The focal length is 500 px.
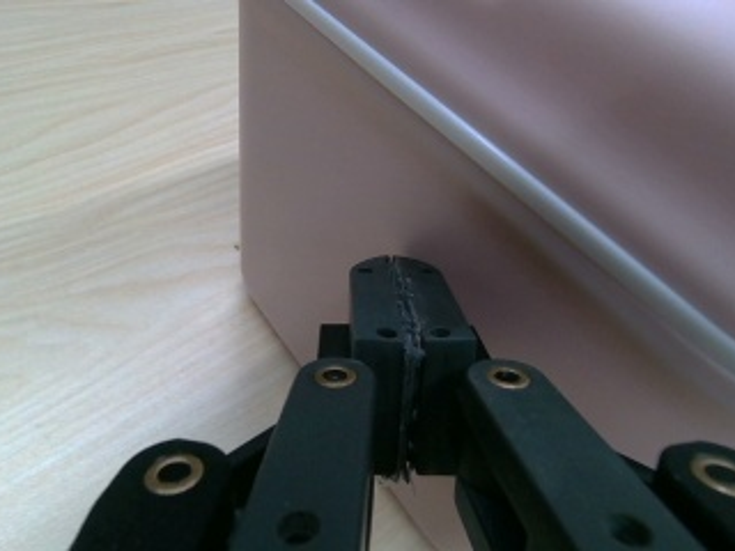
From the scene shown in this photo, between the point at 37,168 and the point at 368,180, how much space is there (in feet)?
0.65

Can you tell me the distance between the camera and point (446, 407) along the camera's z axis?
8.2 centimetres

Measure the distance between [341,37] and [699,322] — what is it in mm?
76

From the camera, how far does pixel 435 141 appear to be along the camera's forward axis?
0.288ft

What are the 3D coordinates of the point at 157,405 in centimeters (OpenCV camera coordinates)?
(-7.4, 4.5, 17.1)

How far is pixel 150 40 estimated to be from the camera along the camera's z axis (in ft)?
1.03

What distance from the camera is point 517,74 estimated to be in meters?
0.08

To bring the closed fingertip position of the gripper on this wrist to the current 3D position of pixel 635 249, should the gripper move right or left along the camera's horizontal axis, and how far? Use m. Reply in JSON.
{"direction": "right", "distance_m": 0.031}

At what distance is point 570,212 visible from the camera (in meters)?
0.07

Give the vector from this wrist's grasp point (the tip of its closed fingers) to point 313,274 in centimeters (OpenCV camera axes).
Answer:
(-2.3, -0.8, 4.9)

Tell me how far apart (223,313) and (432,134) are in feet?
0.45

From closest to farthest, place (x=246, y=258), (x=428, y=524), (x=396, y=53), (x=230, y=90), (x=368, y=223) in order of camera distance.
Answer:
(x=396, y=53), (x=368, y=223), (x=428, y=524), (x=246, y=258), (x=230, y=90)

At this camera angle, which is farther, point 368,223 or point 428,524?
point 428,524

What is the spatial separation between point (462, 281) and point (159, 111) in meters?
0.24

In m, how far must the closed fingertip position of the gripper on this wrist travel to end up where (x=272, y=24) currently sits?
0.08

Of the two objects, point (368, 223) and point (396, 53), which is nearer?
point (396, 53)

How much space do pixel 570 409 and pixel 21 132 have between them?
0.28m

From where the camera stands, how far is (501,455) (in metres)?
0.06

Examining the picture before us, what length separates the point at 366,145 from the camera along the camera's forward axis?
10.4cm

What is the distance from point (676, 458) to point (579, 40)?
0.216 feet

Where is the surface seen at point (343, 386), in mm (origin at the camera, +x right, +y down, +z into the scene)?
(-4, 16, 71)

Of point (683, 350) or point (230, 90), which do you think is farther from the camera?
point (230, 90)

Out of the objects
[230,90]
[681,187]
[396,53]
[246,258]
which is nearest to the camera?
[681,187]

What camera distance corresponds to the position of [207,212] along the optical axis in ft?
0.76

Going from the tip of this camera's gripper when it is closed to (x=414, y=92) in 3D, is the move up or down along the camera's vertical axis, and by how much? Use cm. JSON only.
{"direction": "up", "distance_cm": 3.9}

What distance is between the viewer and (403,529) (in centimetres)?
16.3

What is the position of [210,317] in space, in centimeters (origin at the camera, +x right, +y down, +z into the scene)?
(-6.3, 1.7, 19.7)
